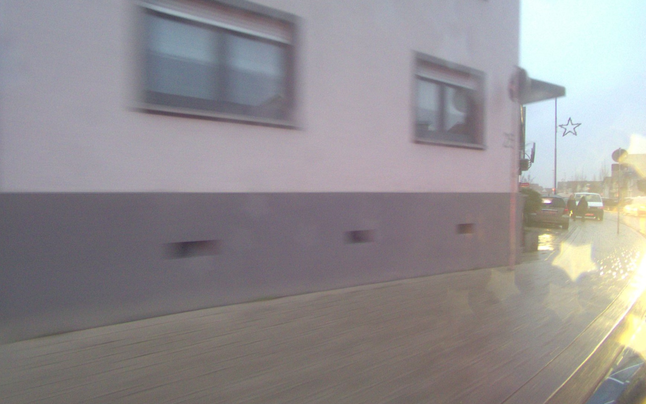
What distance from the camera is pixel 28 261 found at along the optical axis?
331 centimetres

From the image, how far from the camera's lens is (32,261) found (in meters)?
3.33

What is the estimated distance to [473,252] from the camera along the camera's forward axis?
22.2ft

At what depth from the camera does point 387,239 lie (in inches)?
221

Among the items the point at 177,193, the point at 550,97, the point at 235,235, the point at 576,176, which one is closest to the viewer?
the point at 177,193

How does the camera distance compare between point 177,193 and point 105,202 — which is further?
point 177,193

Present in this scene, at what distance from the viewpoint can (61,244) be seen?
3461 mm

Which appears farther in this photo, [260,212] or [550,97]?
[550,97]

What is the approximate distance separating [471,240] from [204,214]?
15.7 feet

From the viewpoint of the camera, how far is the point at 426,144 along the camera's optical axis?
242 inches

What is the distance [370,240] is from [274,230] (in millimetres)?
1590

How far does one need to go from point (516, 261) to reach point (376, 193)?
156 inches

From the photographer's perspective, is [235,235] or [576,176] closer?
[235,235]

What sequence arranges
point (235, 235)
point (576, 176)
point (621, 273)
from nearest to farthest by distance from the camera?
point (235, 235) → point (621, 273) → point (576, 176)

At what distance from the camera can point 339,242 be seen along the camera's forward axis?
5152 mm

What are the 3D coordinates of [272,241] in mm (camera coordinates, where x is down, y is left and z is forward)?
(475, 628, 4610)

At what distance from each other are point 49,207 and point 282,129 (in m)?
2.56

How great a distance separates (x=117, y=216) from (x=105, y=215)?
110mm

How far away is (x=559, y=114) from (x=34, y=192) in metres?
29.4

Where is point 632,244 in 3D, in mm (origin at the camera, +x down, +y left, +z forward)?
(1309, -9903, 11860)

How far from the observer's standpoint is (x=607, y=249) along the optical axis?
10.6 m

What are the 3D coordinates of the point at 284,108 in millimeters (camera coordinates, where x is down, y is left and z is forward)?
(-1198, 520, 4893)

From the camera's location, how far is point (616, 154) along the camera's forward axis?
16.8m
